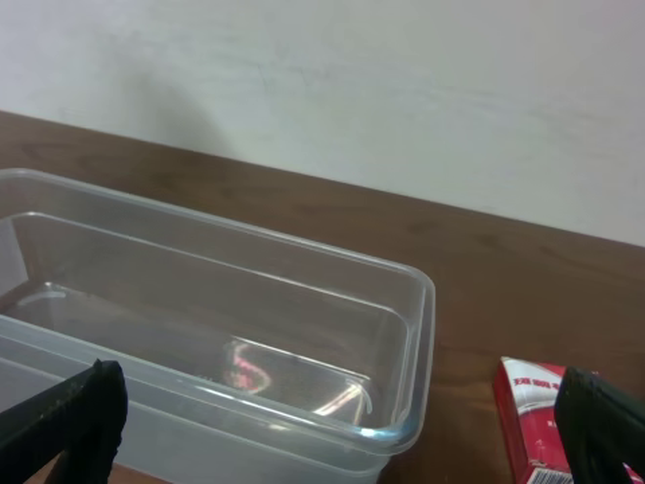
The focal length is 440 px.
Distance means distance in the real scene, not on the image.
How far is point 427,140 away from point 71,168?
45.4 centimetres

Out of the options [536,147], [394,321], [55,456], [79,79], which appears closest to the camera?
[55,456]

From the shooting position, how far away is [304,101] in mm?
573

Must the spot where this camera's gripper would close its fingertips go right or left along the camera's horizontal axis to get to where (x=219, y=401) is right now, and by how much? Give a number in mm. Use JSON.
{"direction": "left", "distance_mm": 49}

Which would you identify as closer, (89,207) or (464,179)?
(89,207)

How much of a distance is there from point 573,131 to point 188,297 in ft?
1.569

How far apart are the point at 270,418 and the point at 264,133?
0.481 meters

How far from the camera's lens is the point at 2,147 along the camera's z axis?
586mm

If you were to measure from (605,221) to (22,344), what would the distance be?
62.9 cm

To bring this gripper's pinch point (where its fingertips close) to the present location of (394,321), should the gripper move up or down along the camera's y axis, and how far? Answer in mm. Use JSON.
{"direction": "down", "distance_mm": 22}

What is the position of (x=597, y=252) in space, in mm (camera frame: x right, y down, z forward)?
(352, 13, 541)

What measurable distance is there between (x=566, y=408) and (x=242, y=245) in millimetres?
257

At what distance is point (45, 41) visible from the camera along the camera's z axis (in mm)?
616

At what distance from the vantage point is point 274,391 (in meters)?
0.306

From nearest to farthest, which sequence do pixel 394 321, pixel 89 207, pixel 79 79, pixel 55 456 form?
pixel 55 456 → pixel 394 321 → pixel 89 207 → pixel 79 79

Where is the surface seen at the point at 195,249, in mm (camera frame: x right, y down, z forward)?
(-95, 6, 332)

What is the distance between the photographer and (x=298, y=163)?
61.8 cm

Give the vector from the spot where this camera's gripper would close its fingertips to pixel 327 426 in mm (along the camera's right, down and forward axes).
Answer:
(-2, 41, 84)

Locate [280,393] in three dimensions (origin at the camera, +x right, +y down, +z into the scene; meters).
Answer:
(-0.029, 0.105, 0.305)

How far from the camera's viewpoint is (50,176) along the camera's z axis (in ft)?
1.091

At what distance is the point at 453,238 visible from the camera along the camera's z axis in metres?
0.522

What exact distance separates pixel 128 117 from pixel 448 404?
58.3 cm

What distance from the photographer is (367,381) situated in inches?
12.64

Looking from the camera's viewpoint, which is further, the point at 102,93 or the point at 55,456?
the point at 102,93

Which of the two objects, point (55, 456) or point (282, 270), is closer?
point (55, 456)

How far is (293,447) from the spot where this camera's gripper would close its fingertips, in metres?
0.116

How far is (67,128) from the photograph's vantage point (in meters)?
0.672
